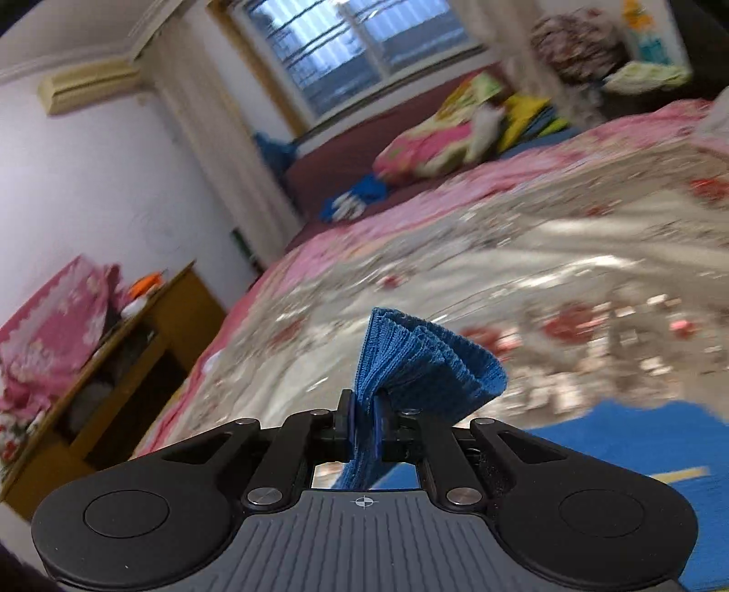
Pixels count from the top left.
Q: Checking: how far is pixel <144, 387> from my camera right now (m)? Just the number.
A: 1.12
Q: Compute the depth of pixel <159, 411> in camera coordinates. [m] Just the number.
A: 1.15
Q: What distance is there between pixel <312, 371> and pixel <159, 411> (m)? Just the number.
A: 1.00
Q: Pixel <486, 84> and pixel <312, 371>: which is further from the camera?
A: pixel <486, 84>
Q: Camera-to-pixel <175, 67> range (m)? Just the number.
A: 1.71
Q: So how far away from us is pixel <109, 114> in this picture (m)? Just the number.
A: 1.53
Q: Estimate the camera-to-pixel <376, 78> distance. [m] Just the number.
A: 1.90
